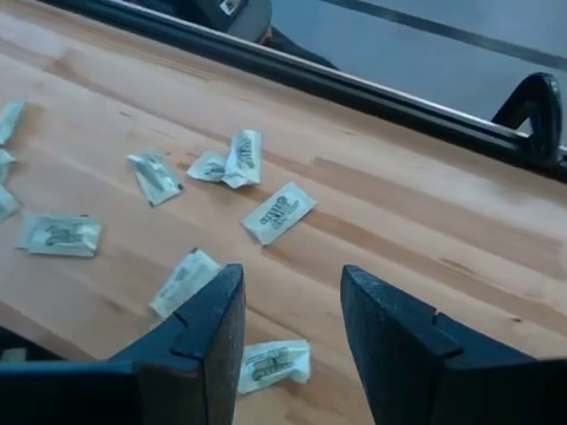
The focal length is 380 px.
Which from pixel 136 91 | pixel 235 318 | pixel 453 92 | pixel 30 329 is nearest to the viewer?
pixel 235 318

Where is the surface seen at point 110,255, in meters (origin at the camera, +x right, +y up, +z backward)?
(-0.153, -0.038, -0.333)

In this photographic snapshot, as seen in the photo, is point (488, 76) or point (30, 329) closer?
point (30, 329)

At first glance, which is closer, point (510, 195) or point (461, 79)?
point (510, 195)

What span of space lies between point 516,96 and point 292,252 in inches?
11.26

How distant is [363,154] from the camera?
385 mm

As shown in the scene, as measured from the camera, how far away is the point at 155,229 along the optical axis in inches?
13.56

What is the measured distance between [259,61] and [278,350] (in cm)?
29.6

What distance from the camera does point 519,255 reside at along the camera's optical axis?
34.0 centimetres

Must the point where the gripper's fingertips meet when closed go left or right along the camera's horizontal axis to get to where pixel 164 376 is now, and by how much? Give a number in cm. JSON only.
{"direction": "left", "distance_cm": 1.8}

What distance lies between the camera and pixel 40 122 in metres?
0.395

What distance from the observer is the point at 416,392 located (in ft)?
0.222

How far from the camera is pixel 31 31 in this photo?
1.491ft

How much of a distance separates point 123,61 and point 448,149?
367 mm

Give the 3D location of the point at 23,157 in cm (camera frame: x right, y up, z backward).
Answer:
(-26.5, 5.6, -37.6)

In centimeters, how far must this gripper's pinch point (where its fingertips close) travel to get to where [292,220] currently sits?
24.1

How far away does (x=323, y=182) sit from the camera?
0.370m

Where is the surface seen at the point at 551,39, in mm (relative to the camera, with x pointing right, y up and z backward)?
(1061, 689, -1591)

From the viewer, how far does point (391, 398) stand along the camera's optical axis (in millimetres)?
77

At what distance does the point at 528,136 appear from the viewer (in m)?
0.372

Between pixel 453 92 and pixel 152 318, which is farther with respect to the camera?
pixel 453 92

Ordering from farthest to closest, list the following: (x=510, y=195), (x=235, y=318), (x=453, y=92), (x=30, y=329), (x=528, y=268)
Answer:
(x=453, y=92), (x=510, y=195), (x=528, y=268), (x=30, y=329), (x=235, y=318)

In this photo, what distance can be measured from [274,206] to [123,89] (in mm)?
222

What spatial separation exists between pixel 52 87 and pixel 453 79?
1.456m

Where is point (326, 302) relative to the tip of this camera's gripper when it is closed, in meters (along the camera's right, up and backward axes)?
(0.031, -0.055, -0.210)

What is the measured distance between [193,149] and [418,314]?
33.9 cm

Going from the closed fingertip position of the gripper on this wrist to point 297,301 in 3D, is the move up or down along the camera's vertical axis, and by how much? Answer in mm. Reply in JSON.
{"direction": "down", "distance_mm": 54}
